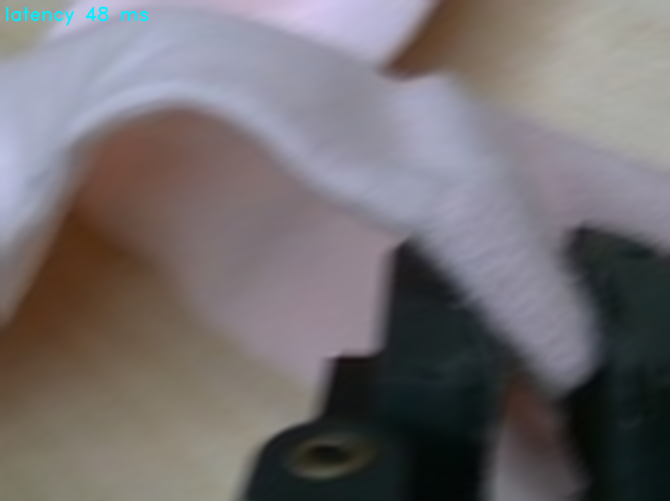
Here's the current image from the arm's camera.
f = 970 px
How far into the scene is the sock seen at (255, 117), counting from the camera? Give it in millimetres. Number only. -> 90
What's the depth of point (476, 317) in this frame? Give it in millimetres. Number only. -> 84
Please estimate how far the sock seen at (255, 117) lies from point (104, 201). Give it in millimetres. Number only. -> 69
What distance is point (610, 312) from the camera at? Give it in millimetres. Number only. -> 83
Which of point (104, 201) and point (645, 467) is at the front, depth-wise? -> point (645, 467)
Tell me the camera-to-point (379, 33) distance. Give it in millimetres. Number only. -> 139
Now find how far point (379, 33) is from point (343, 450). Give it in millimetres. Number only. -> 83
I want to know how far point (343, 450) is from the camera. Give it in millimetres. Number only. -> 70
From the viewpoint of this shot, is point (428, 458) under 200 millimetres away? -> Yes
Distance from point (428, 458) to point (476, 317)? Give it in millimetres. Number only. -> 15
